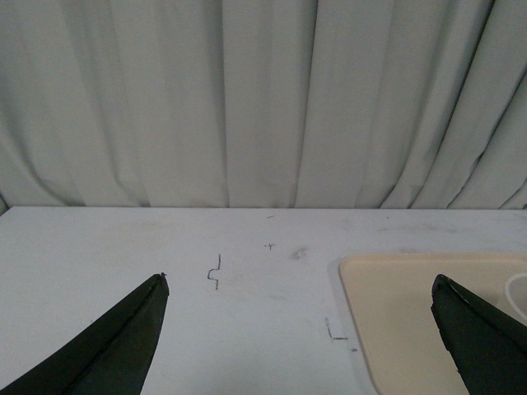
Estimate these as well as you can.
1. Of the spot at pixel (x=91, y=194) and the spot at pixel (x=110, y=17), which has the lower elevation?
The spot at pixel (x=91, y=194)
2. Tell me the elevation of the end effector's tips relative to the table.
0.251 metres
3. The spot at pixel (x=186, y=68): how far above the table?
0.250 metres
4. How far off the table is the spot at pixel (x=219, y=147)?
0.131 metres
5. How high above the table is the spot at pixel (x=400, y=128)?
0.165 metres
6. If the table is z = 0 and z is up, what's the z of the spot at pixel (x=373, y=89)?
0.226 metres
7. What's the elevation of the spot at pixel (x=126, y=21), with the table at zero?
0.306 metres
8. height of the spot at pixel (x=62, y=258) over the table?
0.000 metres
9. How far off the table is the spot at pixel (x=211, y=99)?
0.207 metres
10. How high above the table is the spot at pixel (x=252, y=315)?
0.000 metres
